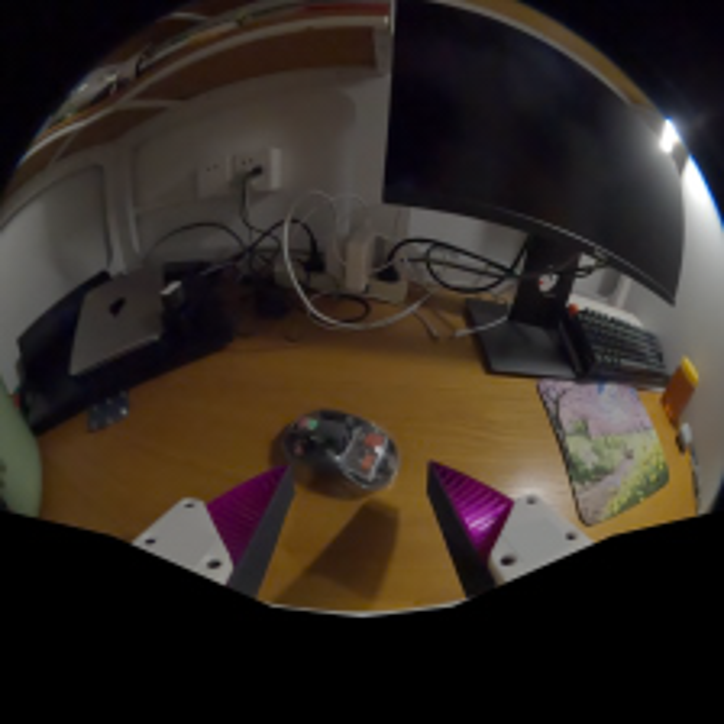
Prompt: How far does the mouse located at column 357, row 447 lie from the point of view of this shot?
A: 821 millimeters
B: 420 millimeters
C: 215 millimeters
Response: C

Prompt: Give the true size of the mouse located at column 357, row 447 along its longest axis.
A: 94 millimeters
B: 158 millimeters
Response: A

